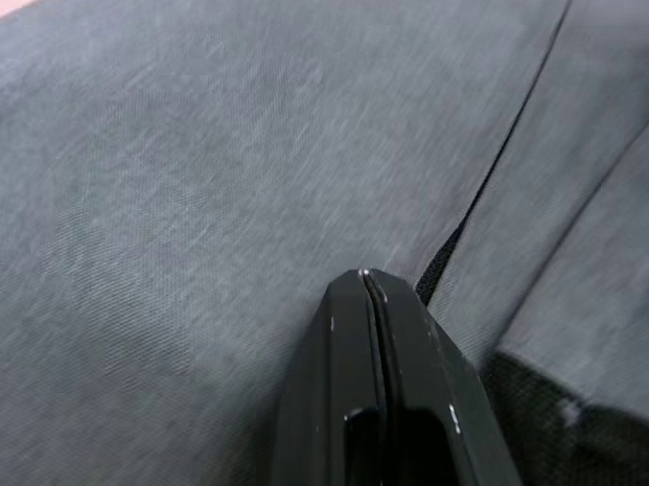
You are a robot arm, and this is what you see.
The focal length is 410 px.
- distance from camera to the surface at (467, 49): 13.6 centimetres
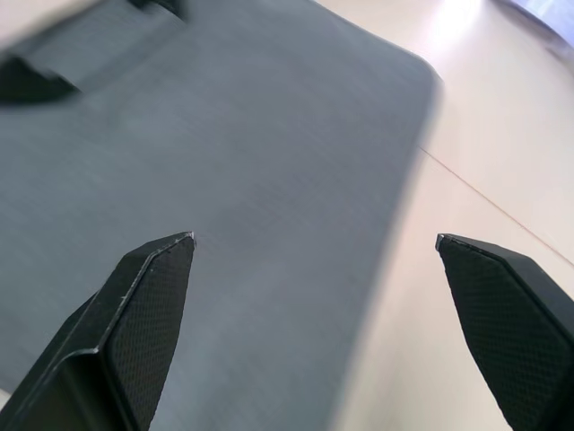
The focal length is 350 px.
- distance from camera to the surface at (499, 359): 7.4 centimetres
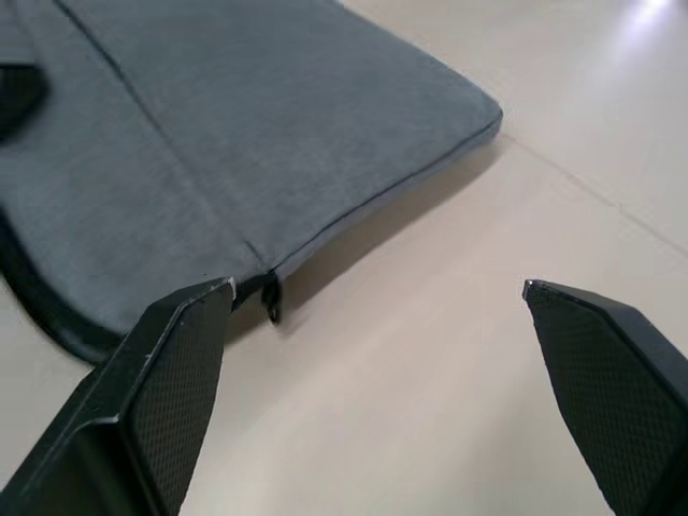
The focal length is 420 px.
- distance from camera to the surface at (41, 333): 18.4 centimetres
